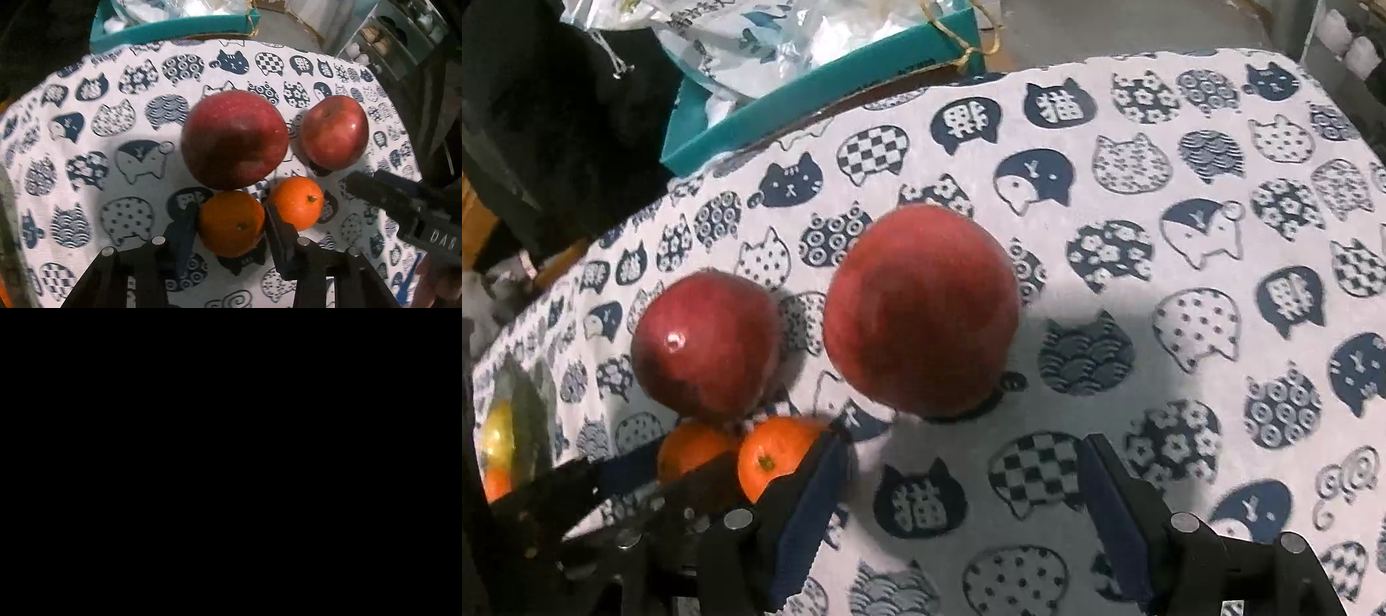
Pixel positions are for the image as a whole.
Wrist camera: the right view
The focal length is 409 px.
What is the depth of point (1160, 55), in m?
0.18
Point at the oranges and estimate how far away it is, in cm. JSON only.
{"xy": [773, 455], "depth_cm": 13.3}
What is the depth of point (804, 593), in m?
0.14
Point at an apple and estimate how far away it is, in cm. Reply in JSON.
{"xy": [921, 313], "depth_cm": 11.1}
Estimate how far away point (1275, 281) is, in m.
0.14
